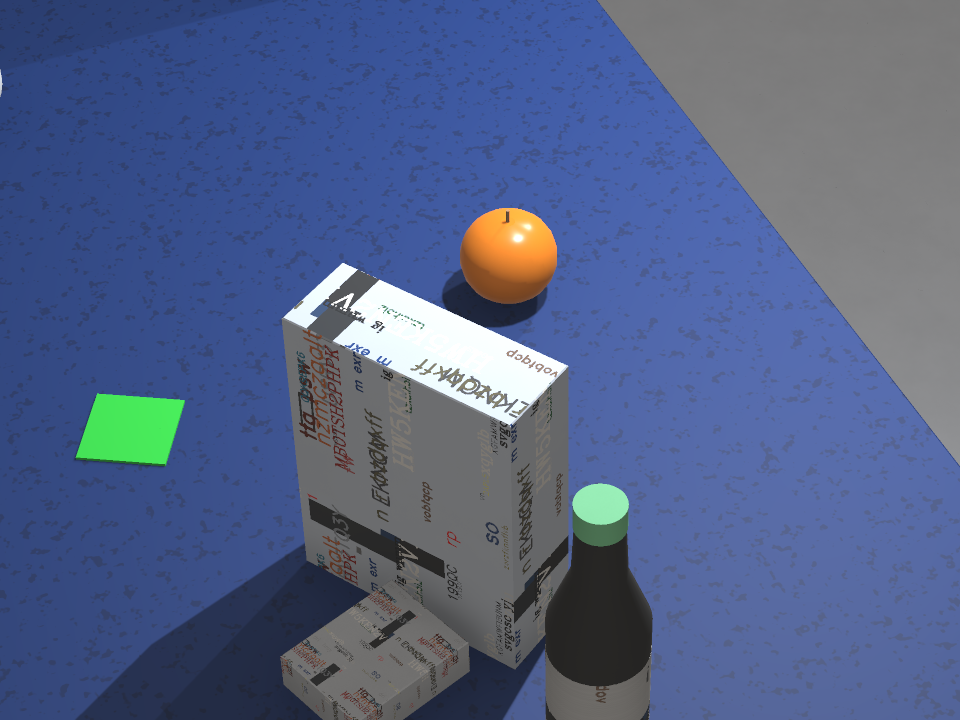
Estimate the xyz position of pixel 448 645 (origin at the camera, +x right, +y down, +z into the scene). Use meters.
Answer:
(-0.019, 0.174, 1.545)

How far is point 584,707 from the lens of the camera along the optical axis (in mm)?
1424

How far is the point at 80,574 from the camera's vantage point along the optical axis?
163.2 centimetres

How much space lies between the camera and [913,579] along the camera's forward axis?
1.613 m

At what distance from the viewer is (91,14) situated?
6.809 feet

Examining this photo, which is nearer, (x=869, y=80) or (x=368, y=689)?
(x=368, y=689)

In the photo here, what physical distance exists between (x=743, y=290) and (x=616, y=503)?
1.621ft

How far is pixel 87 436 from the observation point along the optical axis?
5.642ft

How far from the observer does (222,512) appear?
1669mm

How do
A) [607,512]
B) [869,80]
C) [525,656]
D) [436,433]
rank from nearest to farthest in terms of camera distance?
[607,512] → [436,433] → [525,656] → [869,80]

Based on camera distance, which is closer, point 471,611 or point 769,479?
point 471,611

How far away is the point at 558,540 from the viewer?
1.544 meters

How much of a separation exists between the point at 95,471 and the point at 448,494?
31.4cm

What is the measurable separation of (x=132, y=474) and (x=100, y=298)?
181 mm

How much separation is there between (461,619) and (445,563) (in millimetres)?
47

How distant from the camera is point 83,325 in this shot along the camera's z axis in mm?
1803

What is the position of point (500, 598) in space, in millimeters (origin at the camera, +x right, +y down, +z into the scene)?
(12, 144, 1528)
